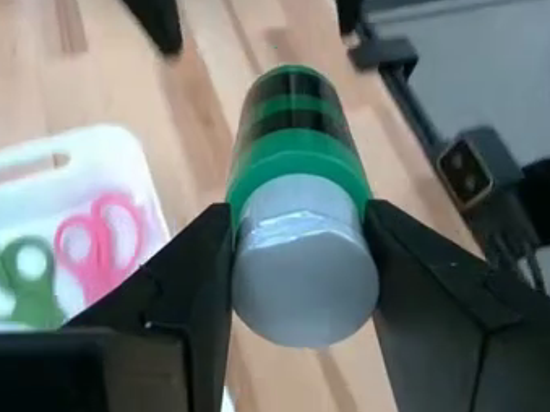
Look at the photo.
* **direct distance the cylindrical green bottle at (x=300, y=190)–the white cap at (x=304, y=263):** 16 mm
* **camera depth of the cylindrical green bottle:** 101 mm
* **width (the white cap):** 23 mm
